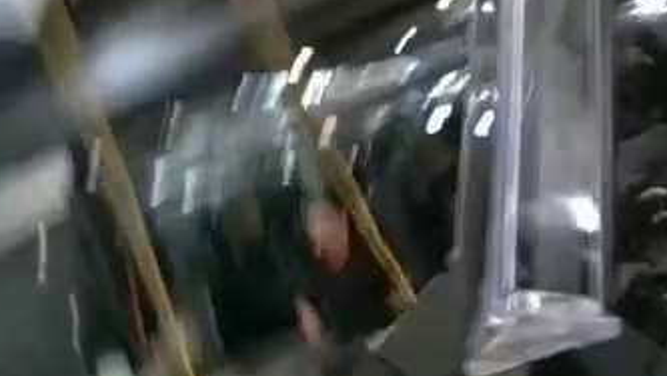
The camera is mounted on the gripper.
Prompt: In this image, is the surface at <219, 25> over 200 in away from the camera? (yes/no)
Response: no

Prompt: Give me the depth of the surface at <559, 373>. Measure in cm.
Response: I'd estimate 7.9 cm.

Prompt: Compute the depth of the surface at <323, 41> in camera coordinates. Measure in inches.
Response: That's 99.2 in.

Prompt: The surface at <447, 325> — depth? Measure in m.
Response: I'd say 0.085 m.

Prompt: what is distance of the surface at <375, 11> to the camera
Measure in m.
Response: Close to 2.429 m.

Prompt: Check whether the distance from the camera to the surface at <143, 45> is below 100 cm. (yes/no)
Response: no

